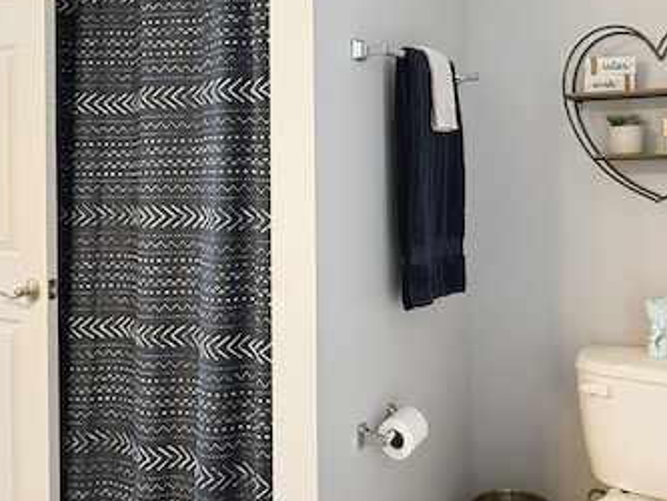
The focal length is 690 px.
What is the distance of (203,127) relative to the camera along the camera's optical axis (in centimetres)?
185

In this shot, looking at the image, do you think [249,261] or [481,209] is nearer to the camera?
[249,261]

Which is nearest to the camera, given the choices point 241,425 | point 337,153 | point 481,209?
point 337,153

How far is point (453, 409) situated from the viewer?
228 centimetres

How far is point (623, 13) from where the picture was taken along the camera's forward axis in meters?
1.95

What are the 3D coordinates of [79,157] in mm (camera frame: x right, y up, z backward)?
(-774, 295, -2172)

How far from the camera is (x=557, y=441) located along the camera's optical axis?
7.35 feet

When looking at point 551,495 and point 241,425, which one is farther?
point 551,495

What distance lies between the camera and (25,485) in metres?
2.22

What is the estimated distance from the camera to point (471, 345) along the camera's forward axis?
2.37 metres

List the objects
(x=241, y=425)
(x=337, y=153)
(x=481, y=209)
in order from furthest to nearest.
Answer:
(x=481, y=209) → (x=241, y=425) → (x=337, y=153)

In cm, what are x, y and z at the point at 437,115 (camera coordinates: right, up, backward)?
(27, 36, -175)

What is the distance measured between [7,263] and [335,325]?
1.13m

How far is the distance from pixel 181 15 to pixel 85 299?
0.92m

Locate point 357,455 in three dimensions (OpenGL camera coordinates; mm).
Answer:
(65, -491, -1744)

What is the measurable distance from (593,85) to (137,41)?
4.50ft

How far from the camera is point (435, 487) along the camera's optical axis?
2.18 m

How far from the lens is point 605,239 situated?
2.07 meters

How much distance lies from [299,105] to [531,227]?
1032 mm

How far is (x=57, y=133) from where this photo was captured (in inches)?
85.2

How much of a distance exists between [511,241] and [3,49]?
5.54 feet

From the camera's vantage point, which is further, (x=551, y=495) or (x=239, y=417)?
(x=551, y=495)

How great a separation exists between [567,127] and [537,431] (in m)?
1.00
